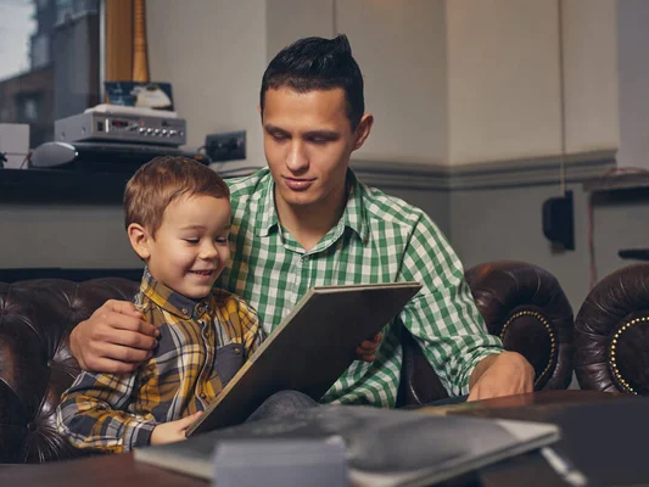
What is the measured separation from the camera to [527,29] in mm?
3408

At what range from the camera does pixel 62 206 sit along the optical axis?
8.47 ft

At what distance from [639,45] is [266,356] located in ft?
8.26

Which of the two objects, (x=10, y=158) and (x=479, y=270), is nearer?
(x=479, y=270)

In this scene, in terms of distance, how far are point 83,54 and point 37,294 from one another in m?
1.60

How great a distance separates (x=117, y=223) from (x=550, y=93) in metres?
1.73

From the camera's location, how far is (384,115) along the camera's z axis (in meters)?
3.27

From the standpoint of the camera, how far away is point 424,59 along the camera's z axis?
3.47 metres

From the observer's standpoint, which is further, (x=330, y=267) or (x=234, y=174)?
(x=234, y=174)

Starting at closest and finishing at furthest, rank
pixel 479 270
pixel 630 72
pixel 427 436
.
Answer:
pixel 427 436, pixel 479 270, pixel 630 72

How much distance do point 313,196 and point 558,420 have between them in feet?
2.86

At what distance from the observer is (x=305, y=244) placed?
1.83m

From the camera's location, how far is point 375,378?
1813 millimetres

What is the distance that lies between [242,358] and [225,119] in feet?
5.10

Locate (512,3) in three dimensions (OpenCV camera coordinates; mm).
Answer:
(749, -960, 3450)

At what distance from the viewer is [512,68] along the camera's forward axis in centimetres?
346

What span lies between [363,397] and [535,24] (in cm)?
213

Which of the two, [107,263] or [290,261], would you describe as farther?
[107,263]

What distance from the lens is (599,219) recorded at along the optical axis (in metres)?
3.21

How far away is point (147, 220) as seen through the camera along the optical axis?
1517 mm

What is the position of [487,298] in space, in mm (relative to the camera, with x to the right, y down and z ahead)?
(359, 122, 1900)

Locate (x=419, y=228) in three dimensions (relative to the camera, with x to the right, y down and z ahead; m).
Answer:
(0.21, -0.03, 1.87)

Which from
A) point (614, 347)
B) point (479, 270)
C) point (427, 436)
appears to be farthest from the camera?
point (479, 270)
